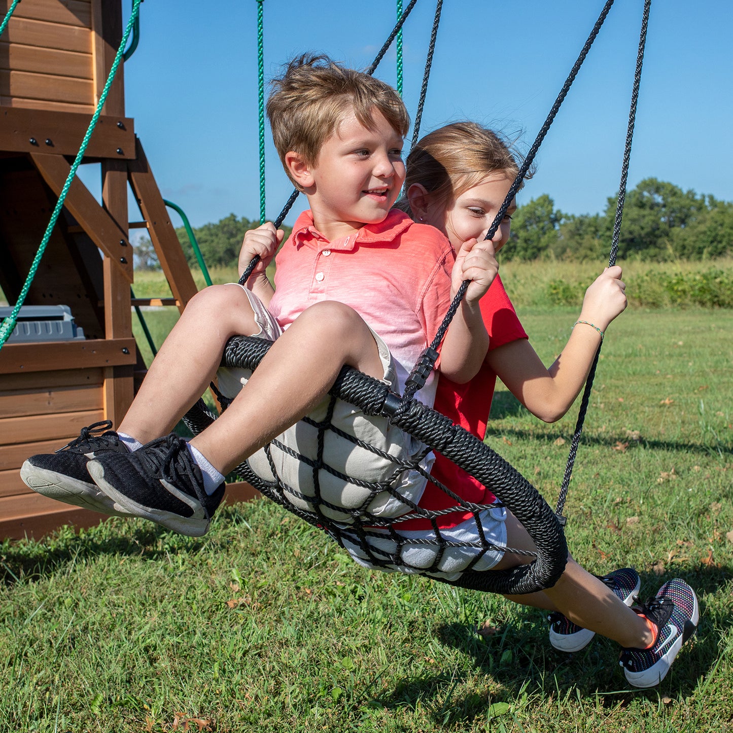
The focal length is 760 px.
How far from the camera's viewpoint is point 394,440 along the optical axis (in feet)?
5.15

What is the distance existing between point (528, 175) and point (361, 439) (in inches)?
43.2

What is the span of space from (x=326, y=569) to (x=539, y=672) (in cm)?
109

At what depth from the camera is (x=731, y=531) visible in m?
3.67

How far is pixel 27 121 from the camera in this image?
12.0 feet

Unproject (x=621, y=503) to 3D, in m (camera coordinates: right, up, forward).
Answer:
(1.38, -0.74, 4.14)

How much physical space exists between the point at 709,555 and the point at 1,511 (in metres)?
3.41

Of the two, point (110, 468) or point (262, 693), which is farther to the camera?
point (262, 693)

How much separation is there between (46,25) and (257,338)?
315cm

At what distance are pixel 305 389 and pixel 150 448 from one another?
0.34 meters

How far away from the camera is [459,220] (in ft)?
6.79

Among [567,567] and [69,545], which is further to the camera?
[69,545]

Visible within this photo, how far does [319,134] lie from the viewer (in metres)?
1.98

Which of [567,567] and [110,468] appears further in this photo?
[567,567]

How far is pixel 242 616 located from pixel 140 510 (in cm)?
167

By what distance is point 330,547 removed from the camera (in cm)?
357

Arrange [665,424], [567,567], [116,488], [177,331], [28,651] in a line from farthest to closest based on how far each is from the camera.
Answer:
[665,424] > [28,651] > [567,567] > [177,331] > [116,488]

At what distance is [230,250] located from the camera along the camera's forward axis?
202 ft

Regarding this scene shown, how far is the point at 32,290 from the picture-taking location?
208 inches

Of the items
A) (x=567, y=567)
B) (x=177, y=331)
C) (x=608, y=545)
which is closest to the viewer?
(x=177, y=331)

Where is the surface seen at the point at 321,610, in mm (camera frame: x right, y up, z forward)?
(-177, -958, 2992)

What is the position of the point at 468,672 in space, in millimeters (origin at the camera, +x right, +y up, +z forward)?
(347, -1035, 2578)

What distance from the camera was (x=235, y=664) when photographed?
8.61 ft
